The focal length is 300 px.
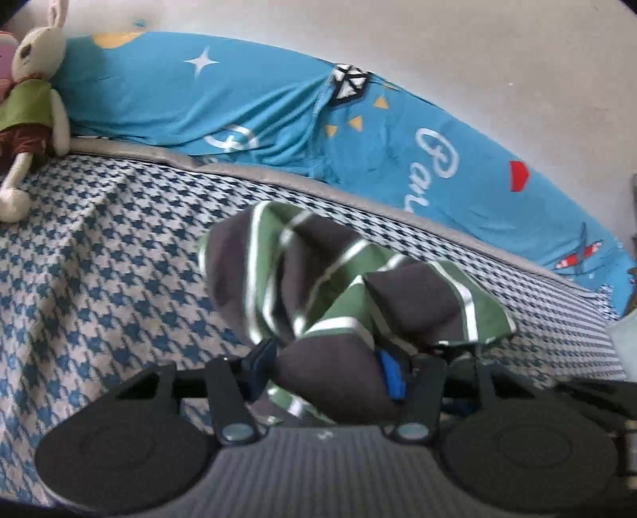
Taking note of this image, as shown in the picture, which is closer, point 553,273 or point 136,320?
point 136,320

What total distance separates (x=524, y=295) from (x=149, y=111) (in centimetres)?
61.2

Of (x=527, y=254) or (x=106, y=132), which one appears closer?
(x=106, y=132)

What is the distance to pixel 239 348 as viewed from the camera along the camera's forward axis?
20.1 centimetres

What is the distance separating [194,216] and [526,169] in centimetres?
52.5

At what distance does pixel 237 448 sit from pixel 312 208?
30.7cm

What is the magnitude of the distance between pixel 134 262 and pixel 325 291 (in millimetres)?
162

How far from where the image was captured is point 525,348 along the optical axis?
12.08 inches

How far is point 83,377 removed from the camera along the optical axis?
13.7cm

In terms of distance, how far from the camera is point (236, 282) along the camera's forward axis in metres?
0.20

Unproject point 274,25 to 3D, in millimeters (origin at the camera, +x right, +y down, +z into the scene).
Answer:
(-77, -364, 319)

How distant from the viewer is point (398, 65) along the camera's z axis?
366 millimetres

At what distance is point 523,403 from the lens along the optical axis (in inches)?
2.41

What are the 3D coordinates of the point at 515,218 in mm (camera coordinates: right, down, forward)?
(334, -96, 444)

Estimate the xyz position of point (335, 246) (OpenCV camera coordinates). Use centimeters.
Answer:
(0.6, -2.0, 22.2)

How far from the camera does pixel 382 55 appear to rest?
356 mm

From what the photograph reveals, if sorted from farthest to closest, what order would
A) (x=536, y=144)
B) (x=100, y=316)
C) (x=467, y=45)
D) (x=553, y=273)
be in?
1. (x=553, y=273)
2. (x=536, y=144)
3. (x=467, y=45)
4. (x=100, y=316)

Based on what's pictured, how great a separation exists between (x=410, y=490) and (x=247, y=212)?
7.79 inches

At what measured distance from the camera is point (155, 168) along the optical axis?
30.4 cm

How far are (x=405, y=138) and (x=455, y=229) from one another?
0.16 metres

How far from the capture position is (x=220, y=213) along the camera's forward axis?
11.21 inches

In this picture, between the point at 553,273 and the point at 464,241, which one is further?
the point at 553,273

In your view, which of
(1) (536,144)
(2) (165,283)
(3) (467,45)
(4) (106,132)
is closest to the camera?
(2) (165,283)
